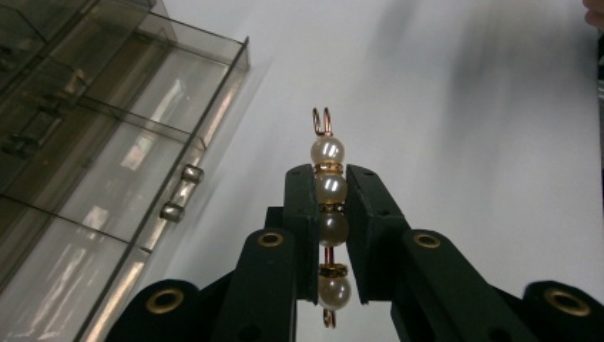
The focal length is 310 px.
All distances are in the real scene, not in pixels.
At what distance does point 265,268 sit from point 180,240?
0.468 feet

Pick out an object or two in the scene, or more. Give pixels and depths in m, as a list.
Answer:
- pearl pin (328, 214): 0.090 m

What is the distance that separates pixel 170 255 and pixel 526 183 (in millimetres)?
242

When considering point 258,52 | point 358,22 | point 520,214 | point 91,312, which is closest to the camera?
point 91,312

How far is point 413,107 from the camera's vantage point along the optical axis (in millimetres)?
235

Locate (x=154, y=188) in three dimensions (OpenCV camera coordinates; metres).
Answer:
(-0.094, 0.011, 0.196)

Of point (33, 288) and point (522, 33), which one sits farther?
point (522, 33)

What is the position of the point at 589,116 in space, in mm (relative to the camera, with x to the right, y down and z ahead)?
(228, -44, 244)

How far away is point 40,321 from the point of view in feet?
0.535

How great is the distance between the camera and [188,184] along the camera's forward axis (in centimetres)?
18.6

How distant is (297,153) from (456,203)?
4.43 inches

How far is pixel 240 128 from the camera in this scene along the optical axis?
0.217 metres

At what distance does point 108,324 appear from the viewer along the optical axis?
16.2 cm

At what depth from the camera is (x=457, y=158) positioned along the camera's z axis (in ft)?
0.723

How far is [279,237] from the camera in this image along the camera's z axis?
7.0 centimetres

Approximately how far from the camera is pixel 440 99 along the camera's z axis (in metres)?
0.240

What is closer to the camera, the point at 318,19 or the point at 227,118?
the point at 227,118

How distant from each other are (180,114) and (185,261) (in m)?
0.102
